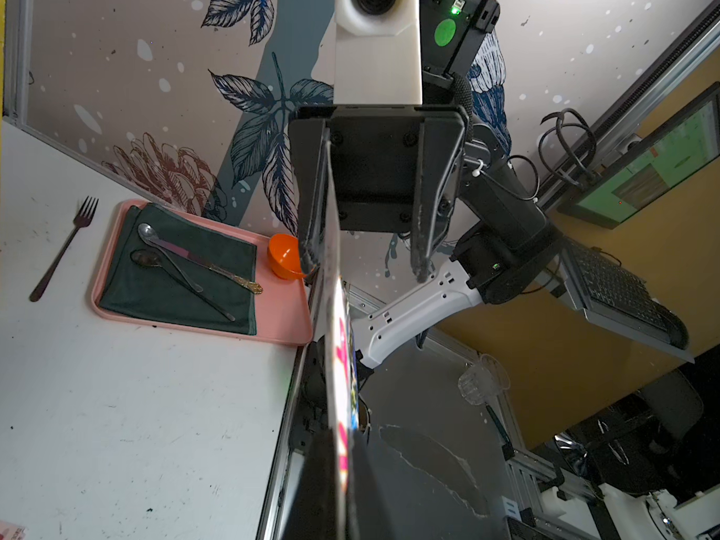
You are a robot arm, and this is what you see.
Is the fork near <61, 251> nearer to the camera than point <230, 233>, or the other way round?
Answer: the fork near <61, 251>
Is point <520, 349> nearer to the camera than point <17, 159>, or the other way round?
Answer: point <17, 159>
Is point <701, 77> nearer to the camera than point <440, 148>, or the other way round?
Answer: point <440, 148>
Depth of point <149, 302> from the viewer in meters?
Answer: 0.557 metres
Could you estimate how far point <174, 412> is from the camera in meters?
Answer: 0.486 metres
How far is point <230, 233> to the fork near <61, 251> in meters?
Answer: 0.302 metres
